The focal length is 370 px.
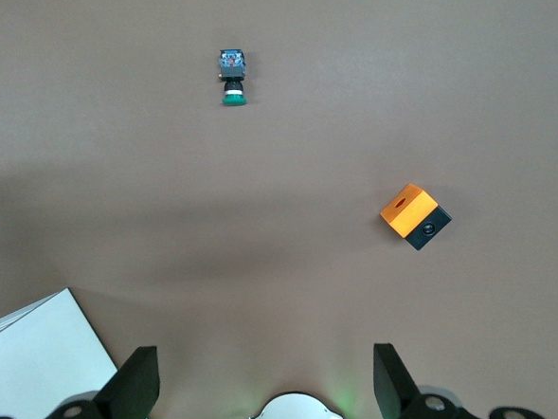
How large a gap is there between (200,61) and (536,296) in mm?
710

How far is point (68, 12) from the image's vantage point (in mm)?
588

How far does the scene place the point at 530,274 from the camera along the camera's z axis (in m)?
0.630

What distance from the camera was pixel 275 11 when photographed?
568mm

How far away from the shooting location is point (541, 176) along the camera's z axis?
593mm

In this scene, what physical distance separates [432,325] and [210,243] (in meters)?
0.434

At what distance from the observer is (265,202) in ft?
2.081

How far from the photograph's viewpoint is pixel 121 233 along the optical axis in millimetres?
663

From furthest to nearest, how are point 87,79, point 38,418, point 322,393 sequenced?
1. point 322,393
2. point 87,79
3. point 38,418

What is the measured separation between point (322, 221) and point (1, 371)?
51.6 centimetres

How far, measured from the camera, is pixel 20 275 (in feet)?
2.275

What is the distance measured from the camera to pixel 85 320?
69.4 centimetres

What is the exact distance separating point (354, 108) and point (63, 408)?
0.563 meters

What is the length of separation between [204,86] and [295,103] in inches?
5.89

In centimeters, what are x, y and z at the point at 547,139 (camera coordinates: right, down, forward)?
(43.6, -11.3, 58.0)

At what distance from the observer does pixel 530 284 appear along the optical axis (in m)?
0.634

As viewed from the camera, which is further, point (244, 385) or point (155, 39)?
point (244, 385)

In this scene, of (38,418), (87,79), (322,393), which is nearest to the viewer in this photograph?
(38,418)

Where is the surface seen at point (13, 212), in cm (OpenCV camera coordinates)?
(-47.6, 0.6, 66.7)

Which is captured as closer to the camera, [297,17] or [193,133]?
[297,17]

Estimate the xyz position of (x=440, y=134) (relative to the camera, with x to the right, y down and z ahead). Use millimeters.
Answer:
(263, -123, 590)

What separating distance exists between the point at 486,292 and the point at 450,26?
0.453 m
